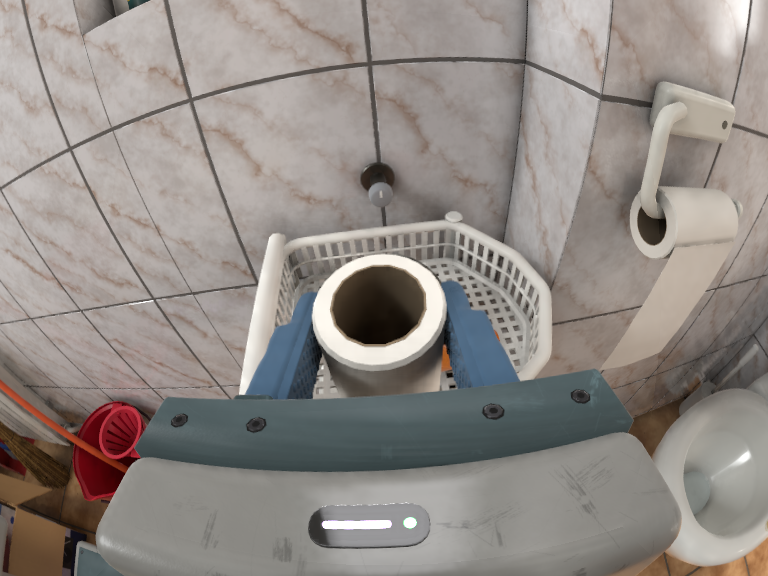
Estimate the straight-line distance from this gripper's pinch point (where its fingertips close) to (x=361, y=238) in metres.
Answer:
0.285

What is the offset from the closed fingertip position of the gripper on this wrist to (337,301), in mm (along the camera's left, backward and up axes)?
(18, 20, 3)

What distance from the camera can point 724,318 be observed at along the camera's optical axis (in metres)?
0.536

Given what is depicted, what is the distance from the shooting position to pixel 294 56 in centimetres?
31.3

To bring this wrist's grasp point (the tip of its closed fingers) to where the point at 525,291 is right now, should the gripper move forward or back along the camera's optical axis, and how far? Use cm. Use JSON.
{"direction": "forward", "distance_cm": 21.7}

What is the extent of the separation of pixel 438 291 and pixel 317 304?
0.048 metres

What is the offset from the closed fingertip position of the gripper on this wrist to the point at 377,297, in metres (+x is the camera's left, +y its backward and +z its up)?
(0.002, 0.001, 0.004)

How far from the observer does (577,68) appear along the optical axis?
24.3 cm

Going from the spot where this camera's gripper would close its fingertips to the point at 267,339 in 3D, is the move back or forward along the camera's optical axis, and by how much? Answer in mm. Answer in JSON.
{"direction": "forward", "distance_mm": 159}

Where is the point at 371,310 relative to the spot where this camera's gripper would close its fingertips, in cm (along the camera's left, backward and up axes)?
(0.5, -0.4, -0.3)

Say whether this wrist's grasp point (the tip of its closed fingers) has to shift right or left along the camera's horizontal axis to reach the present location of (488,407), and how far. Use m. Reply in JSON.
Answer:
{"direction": "right", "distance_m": 0.023}

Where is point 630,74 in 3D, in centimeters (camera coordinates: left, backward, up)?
(-20.8, -20.8, 18.0)

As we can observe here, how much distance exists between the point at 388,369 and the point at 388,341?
72 millimetres

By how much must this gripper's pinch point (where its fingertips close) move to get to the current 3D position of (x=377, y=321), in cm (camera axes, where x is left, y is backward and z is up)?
(0.2, -1.1, -0.8)

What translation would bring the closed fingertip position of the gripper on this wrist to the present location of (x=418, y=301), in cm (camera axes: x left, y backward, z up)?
(-1.6, 1.6, 0.2)

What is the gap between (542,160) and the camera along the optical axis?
0.356 metres

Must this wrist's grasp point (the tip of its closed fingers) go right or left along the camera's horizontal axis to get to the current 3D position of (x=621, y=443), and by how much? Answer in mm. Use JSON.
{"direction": "right", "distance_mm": 47}

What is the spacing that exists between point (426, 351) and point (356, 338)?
0.059m

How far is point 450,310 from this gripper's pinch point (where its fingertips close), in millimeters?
40

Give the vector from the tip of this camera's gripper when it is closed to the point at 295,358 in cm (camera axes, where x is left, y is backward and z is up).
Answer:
(2.8, 5.0, -1.5)
